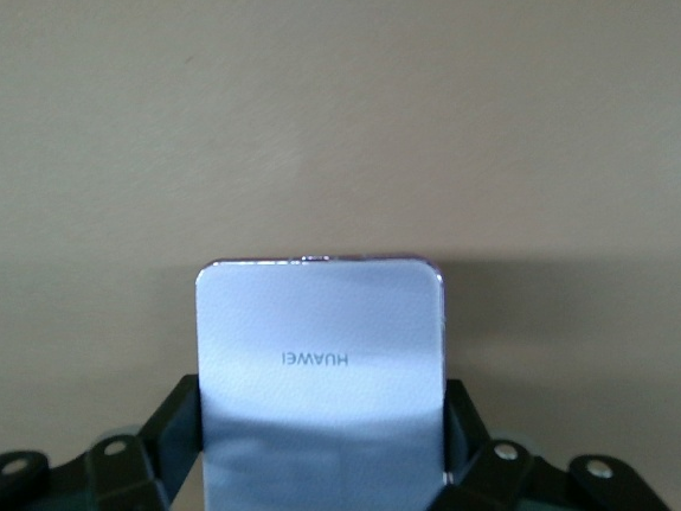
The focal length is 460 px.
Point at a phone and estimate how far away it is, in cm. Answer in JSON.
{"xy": [322, 347], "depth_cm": 13.0}
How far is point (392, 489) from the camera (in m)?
0.13
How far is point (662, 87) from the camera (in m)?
0.17
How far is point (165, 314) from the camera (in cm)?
17.6
